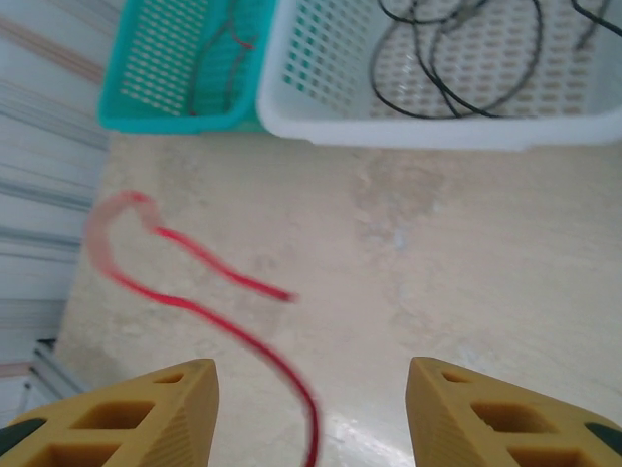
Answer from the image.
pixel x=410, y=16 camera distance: 36.7 centimetres
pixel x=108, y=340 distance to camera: 56.6 centimetres
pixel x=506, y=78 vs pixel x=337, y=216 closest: pixel x=506, y=78
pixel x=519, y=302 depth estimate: 28.6 centimetres
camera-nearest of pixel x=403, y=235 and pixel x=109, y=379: pixel x=403, y=235
